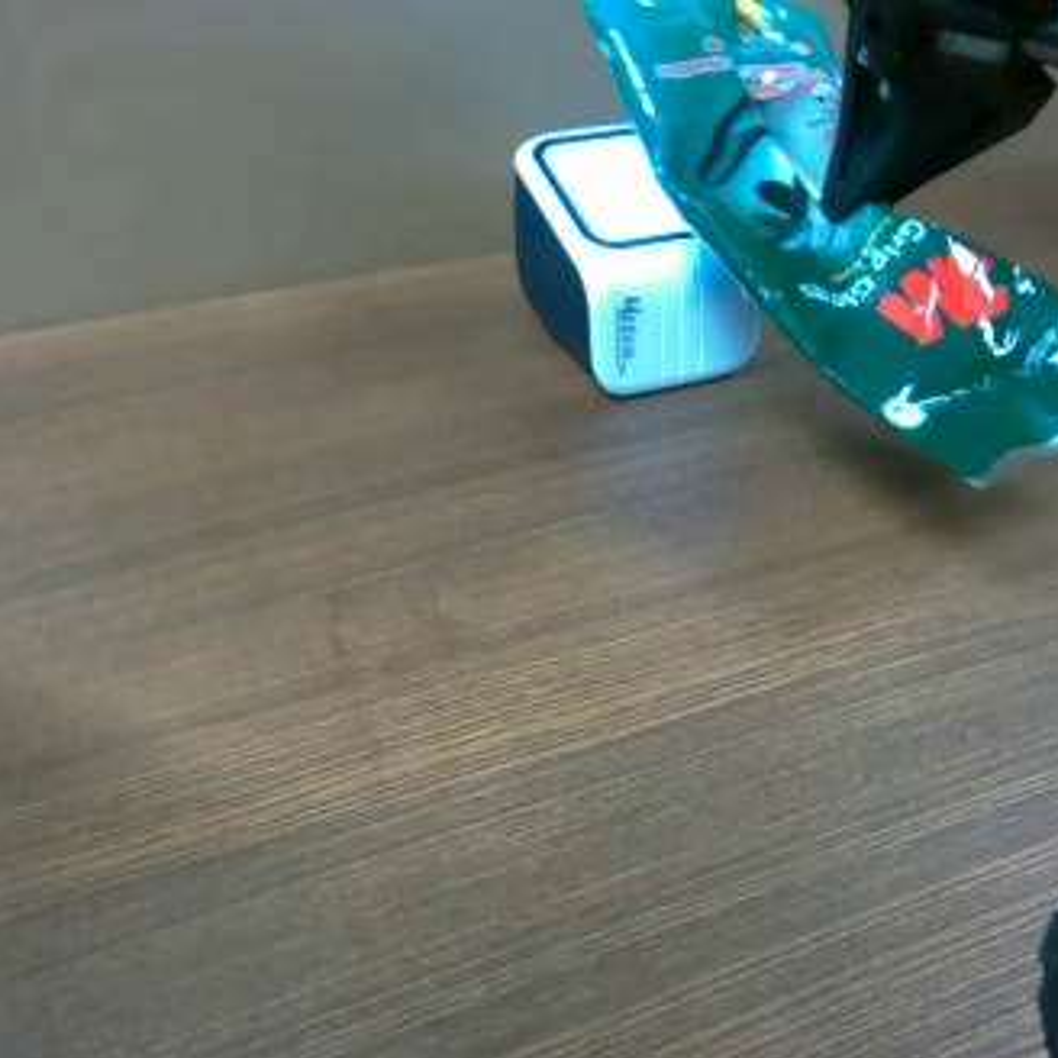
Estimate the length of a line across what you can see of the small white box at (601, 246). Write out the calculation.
Physical span: about 13.9 cm
Edges: (528, 142), (695, 380)
Span in pixels = sqrt((695 - 528)^2 + (380 - 142)^2) = 291 px
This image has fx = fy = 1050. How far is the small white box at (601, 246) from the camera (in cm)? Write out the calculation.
Depth = focal length * physical span / span in pixels = 1050 * 13.9 / 291 = 50.2 cm
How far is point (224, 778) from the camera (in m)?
0.310
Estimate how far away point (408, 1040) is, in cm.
24.6
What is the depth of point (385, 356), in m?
0.522
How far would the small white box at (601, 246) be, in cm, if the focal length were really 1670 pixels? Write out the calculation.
Depth = focal length * physical span / span in pixels = 1670 * 13.9 / 291 = 79.8 cm
